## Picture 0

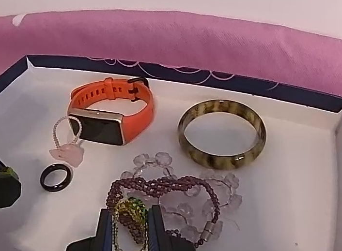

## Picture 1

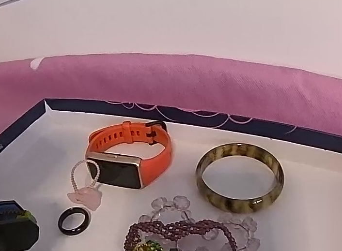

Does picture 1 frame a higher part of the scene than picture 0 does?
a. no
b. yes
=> b. yes
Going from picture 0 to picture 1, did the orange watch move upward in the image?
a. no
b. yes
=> a. no
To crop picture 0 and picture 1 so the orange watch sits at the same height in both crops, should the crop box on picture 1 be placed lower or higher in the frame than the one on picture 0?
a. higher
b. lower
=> b. lower
